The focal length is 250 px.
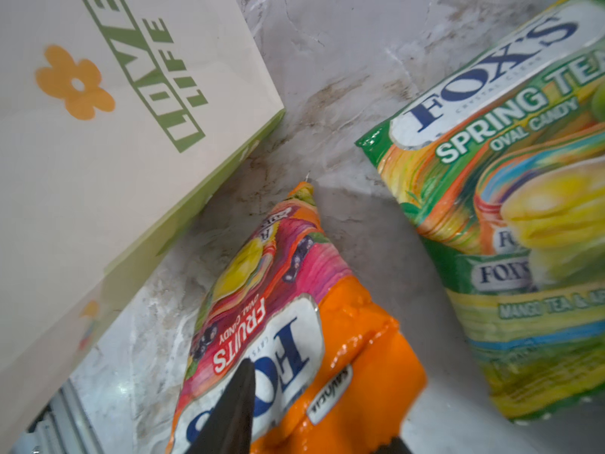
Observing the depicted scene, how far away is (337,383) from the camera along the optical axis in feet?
0.267

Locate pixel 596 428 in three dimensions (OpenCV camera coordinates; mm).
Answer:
(122, 78, 109)

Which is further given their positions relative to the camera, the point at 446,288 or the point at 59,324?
the point at 446,288

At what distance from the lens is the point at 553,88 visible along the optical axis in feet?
0.368

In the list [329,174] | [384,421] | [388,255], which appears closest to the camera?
[384,421]

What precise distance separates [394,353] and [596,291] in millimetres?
104

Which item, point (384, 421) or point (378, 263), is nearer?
point (384, 421)

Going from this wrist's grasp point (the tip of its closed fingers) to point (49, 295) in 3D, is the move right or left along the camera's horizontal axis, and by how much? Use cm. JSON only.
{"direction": "left", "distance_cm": 8.4}

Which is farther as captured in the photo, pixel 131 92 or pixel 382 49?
pixel 382 49

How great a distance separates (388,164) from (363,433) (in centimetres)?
12.6

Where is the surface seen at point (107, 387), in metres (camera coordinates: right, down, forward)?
(-0.220, 0.169, 0.280)

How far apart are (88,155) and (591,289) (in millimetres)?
215

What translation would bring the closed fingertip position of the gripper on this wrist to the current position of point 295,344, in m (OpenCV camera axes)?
(-0.001, -0.007, 0.006)

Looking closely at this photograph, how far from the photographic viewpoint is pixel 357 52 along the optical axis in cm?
21.7

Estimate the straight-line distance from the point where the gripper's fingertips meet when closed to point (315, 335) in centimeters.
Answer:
1.4

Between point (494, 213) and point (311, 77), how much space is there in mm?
191

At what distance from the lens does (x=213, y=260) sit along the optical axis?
0.245 metres

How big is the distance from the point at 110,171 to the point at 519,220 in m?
0.178

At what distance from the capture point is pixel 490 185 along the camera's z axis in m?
0.117

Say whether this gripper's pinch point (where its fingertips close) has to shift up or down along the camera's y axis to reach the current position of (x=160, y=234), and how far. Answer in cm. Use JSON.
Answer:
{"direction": "up", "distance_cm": 4.7}

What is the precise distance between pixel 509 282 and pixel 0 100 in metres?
0.201

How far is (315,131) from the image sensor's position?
220mm

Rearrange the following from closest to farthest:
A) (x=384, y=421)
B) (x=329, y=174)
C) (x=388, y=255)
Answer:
(x=384, y=421)
(x=388, y=255)
(x=329, y=174)

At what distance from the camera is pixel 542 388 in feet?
0.340

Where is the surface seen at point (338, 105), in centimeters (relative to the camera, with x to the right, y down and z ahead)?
(3.0, -9.5, 21.4)

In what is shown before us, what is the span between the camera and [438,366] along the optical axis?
0.139 m

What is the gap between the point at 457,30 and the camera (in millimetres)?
178
